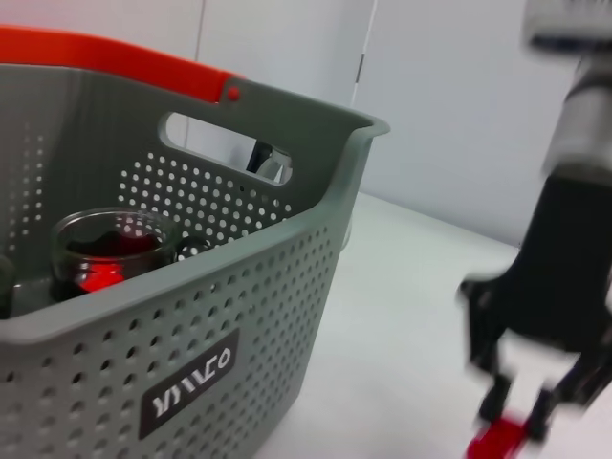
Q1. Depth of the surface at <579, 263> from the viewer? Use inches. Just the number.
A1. 11.1

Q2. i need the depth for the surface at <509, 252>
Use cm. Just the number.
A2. 79.2

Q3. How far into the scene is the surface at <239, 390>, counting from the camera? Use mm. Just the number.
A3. 270

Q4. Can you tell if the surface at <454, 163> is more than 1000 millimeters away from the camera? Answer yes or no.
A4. No.

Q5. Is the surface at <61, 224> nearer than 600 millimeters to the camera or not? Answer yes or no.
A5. Yes.

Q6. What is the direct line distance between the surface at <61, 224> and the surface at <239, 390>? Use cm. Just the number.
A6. 16.9

